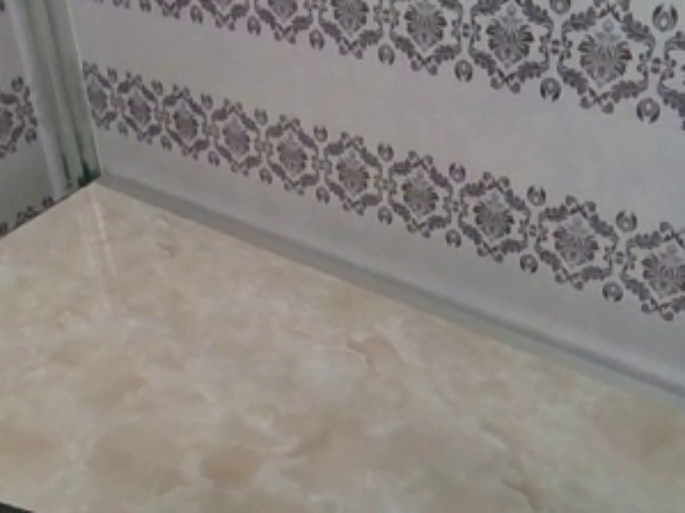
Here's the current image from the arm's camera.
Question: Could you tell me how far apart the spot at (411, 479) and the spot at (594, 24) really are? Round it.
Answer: A straight line from the spot at (411, 479) to the spot at (594, 24) would be 29 centimetres long.

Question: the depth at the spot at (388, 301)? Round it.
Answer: The depth at the spot at (388, 301) is 70 centimetres.

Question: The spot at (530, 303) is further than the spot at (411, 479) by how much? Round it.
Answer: Seen from the camera, the spot at (530, 303) lies further off than the spot at (411, 479) by about 12 centimetres.

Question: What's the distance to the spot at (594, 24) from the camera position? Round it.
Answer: The spot at (594, 24) has a depth from the camera of 55 centimetres.

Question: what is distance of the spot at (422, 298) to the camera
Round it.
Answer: The spot at (422, 298) has a depth from the camera of 72 centimetres.

